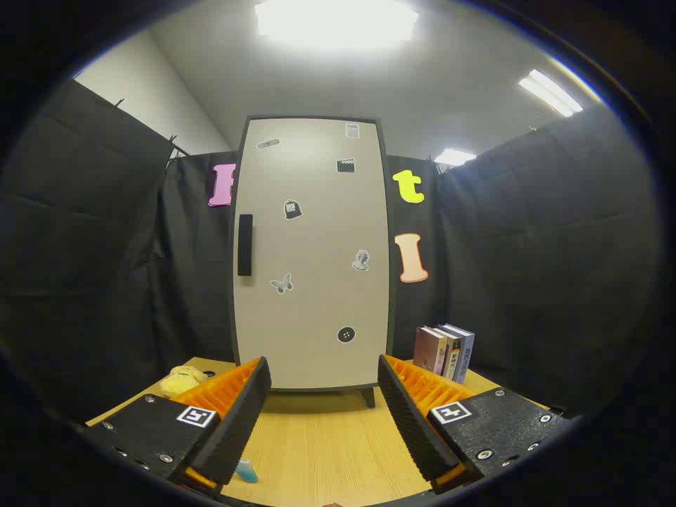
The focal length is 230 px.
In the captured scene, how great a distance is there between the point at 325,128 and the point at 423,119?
2536 millimetres

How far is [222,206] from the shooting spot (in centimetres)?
118.4

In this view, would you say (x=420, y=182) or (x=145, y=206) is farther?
(x=420, y=182)

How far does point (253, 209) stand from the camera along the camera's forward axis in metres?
0.468

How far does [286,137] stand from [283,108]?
2.373 metres

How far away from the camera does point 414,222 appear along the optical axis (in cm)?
129.5

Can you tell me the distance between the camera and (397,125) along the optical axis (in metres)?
2.427

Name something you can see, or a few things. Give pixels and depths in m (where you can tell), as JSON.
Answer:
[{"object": "wooden table", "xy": [320, 451]}, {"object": "yellow soft toy", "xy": [182, 380], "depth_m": 0.460}, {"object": "tall pale cabinet", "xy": [312, 253], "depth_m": 0.477}, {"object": "dark vertical handle", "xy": [245, 245], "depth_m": 0.446}]

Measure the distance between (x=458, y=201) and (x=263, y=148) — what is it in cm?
112.6

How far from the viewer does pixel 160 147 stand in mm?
1032

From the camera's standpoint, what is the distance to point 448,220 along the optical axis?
125.2 cm

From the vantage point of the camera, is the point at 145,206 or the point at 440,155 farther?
the point at 440,155

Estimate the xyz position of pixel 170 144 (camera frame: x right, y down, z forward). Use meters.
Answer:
(-1.173, -0.919, 1.144)

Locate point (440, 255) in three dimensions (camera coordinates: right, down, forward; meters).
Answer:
(0.596, 0.012, 1.252)

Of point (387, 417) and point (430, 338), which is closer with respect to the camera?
point (387, 417)

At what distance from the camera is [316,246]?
48.0cm

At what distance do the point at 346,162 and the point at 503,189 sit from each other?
900mm

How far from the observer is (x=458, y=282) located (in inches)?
44.01
